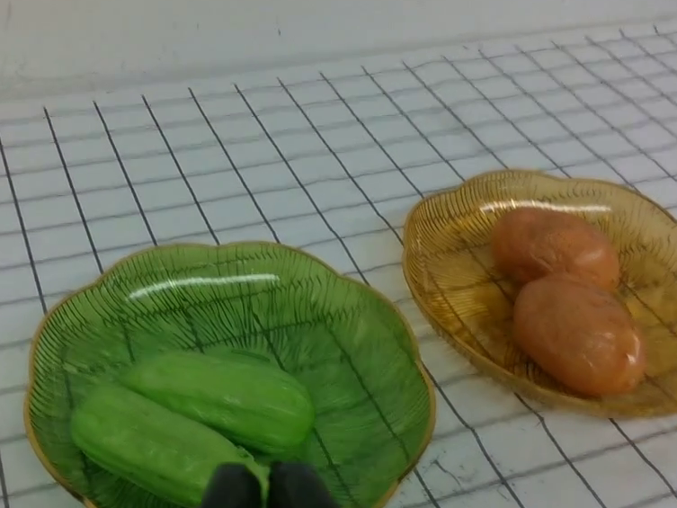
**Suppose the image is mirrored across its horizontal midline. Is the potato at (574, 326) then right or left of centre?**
Right

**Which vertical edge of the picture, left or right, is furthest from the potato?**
Left

